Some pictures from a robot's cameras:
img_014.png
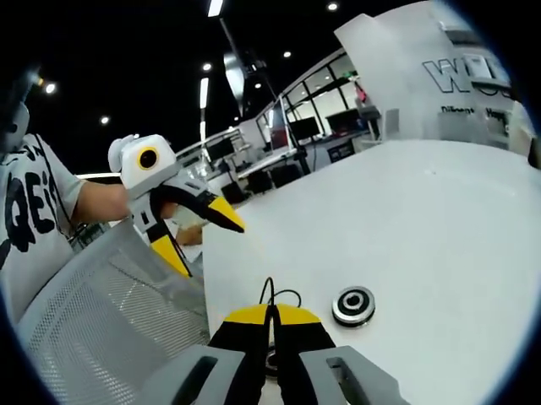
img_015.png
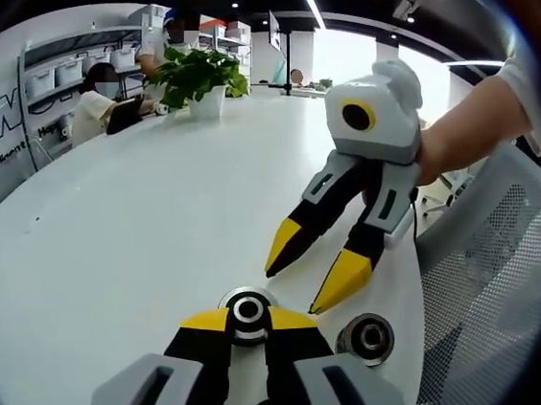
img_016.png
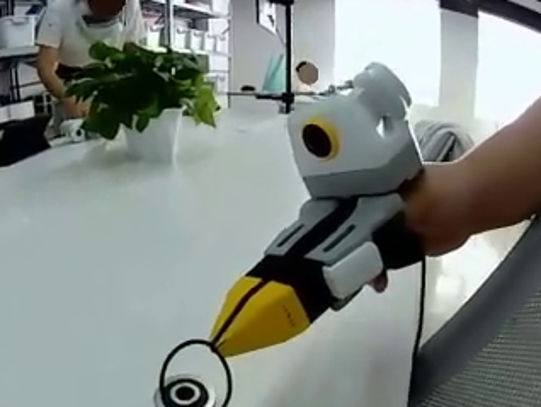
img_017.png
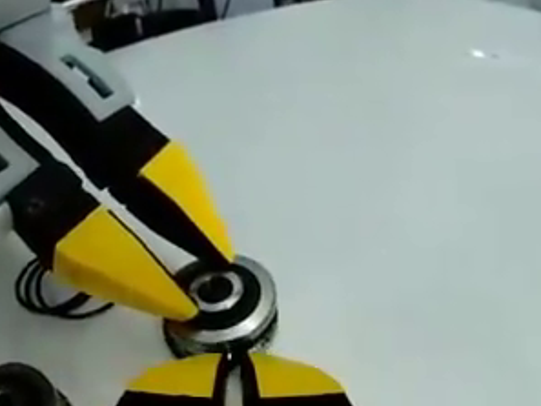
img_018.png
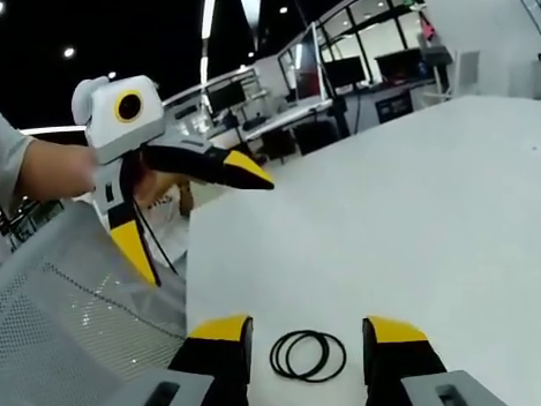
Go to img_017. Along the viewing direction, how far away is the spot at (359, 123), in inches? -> 10.8 inches from the camera.
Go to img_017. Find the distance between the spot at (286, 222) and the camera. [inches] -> It's roughly 7.5 inches from the lens.
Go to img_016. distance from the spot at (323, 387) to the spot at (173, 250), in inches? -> They're about 10.1 inches apart.
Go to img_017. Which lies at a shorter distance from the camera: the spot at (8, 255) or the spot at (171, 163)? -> The spot at (171, 163) is closer to the camera.
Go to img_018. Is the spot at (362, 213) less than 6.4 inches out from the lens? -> no
